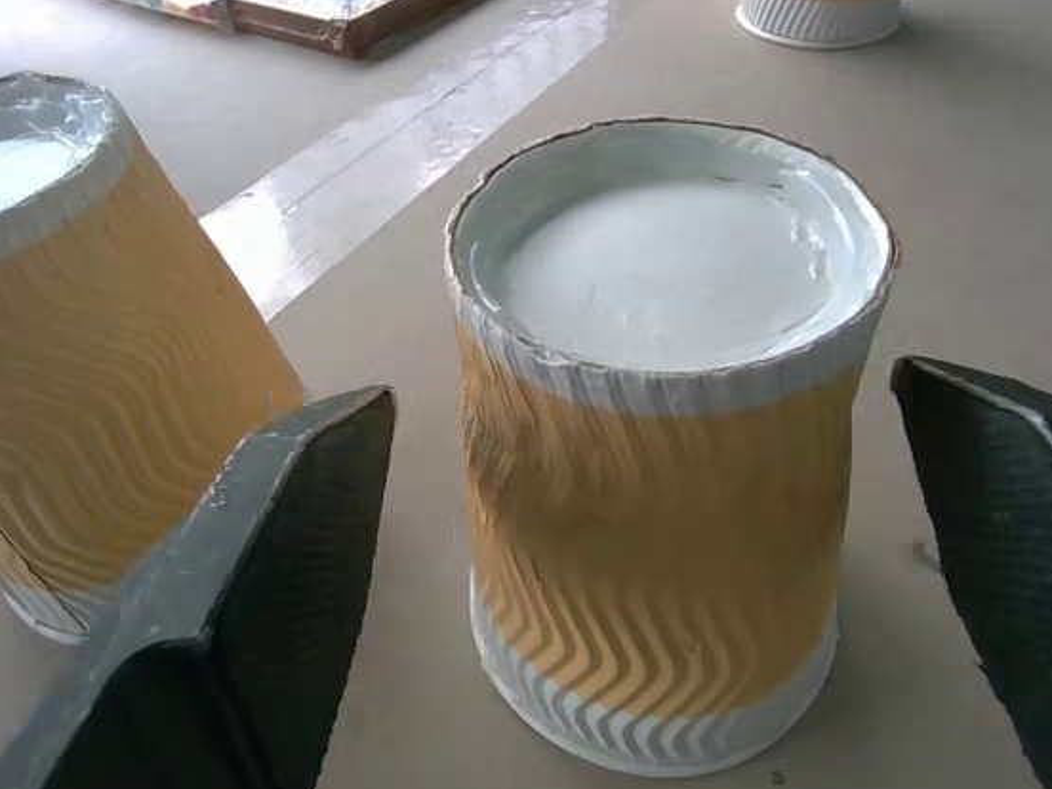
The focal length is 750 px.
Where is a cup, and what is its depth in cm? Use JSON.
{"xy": [667, 283], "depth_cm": 9.0}
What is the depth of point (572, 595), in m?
0.102
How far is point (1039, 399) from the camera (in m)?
0.079
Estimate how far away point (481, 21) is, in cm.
36.2
